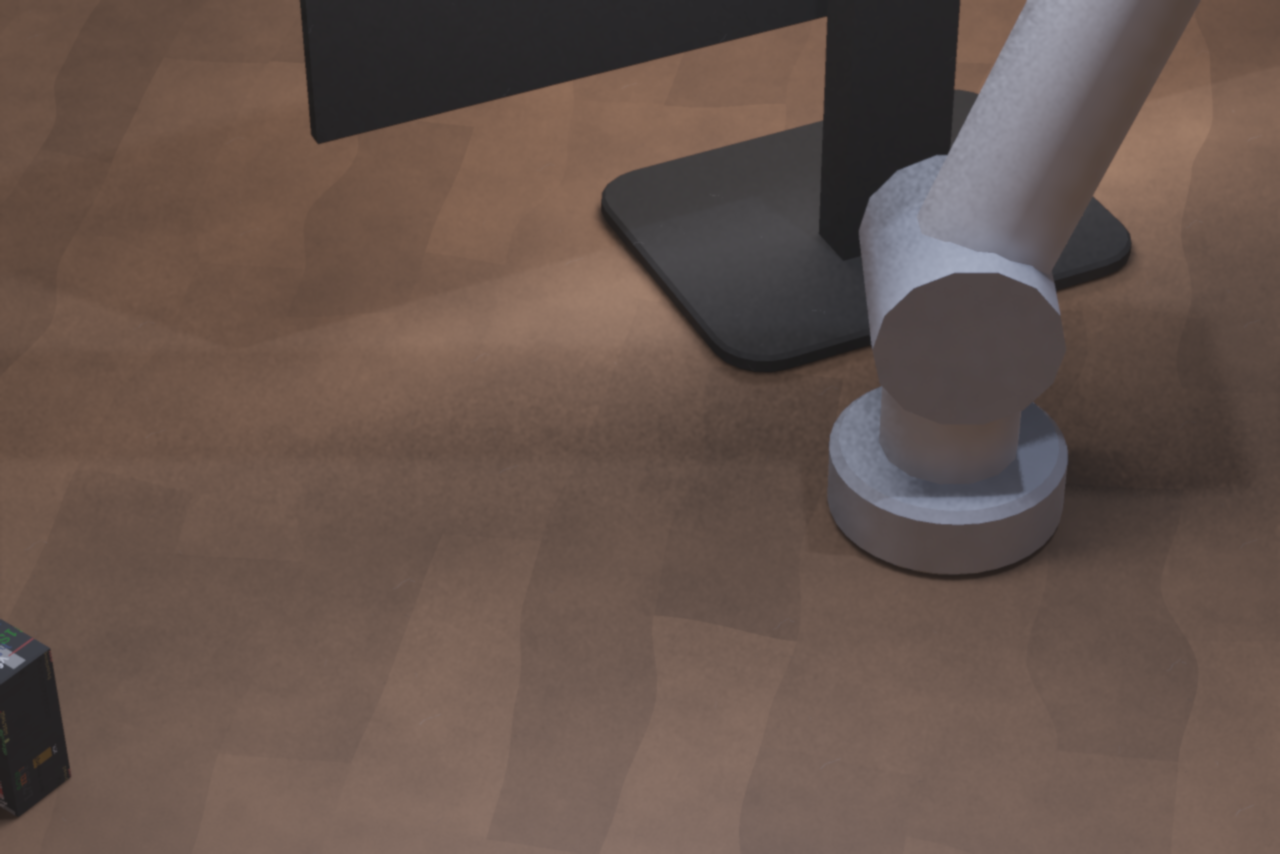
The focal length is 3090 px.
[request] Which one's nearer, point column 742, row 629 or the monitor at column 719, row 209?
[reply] point column 742, row 629
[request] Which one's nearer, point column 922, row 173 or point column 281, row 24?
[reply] point column 922, row 173
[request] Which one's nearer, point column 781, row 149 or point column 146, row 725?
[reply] point column 146, row 725
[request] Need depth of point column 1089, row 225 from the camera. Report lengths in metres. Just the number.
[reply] 1.48
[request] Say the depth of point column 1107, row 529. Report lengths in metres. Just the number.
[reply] 1.32
